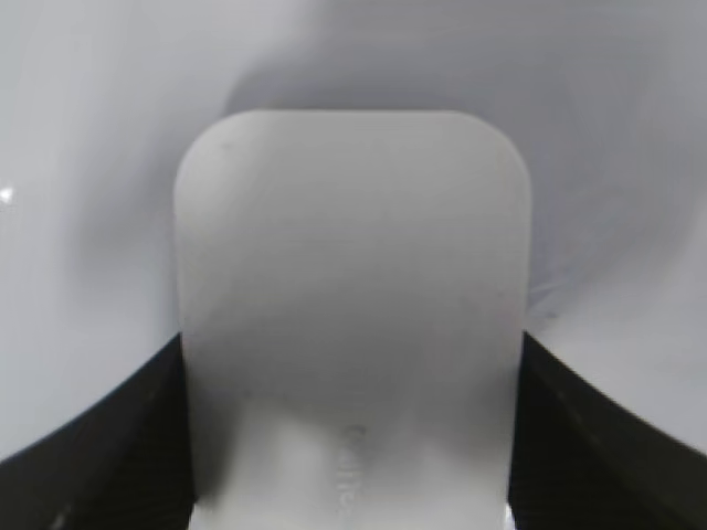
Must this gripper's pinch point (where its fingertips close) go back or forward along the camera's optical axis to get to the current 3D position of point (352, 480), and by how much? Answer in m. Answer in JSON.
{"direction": "back", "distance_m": 0.020}

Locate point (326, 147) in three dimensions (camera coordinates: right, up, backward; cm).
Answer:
(-0.5, 1.7, -9.3)

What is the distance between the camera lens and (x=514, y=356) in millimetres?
100

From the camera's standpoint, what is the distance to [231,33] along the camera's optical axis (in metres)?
0.12

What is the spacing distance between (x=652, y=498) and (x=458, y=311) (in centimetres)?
4.2

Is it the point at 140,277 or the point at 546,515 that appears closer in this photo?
the point at 546,515

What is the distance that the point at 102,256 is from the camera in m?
0.14

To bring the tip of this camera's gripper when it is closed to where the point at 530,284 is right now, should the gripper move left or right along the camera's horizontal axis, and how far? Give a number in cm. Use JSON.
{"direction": "right", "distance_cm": 4.6}

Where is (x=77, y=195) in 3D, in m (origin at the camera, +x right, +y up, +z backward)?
(-0.067, 0.012, -0.133)

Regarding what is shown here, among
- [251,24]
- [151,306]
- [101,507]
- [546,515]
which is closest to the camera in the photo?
[101,507]

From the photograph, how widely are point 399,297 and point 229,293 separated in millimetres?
30

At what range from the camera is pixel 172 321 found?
0.14 m

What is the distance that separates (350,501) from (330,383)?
2.3 cm

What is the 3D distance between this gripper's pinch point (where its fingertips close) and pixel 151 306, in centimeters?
5.7

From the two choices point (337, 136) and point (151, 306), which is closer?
point (337, 136)

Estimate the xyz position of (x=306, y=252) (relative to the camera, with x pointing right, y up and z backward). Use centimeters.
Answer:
(-0.9, -0.1, -9.4)

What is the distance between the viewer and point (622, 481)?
65 millimetres

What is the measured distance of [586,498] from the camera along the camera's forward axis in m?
0.07

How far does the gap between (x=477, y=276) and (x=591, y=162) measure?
5.3cm

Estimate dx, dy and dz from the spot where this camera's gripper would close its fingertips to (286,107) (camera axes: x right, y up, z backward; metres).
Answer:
(-0.015, 0.057, -0.004)

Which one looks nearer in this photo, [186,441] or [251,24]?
[186,441]

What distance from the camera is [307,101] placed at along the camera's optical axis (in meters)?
0.12

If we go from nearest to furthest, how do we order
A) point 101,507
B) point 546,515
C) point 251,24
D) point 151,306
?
1. point 101,507
2. point 546,515
3. point 251,24
4. point 151,306

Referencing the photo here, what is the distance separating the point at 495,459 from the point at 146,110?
106 millimetres

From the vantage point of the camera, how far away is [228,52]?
122 mm

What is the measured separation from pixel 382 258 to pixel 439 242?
0.01 m

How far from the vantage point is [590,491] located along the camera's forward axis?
0.237 ft
